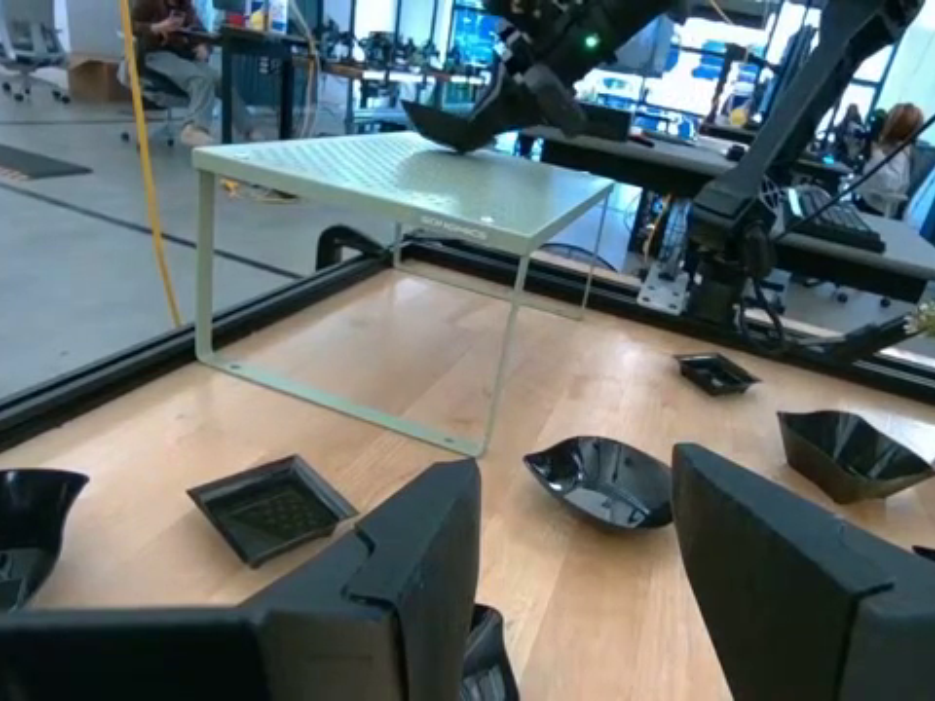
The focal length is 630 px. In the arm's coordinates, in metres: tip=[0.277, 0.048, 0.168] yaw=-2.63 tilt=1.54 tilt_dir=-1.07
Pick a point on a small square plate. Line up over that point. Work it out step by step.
Small square plate: at (275, 507)
Spot straight below the gripper: below the picture
Error right in the picture ≈ -0.104 m
Error up in the picture ≈ 0.179 m
Picture right, in the arm's axes = (cos(yaw), sin(yaw)) = (cos(-2.63), sin(-2.63)) = (-0.872, -0.490)
Picture up, in the arm's axes = (-sin(yaw), cos(yaw)) = (0.490, -0.872)
Move = error right × picture right + error up × picture up = -0.104 × (-0.872, -0.490) + 0.179 × (0.490, -0.872) = (0.178, -0.105) m
New position = tip + move = (0.277, 0.048) + (0.178, -0.105) = (0.455, -0.057) m
Distance to move = √(0.178² + (-0.105)²) = 0.207 m
Already lined up (within 0.02 m)? 0.207 ≥ 0.02, so no
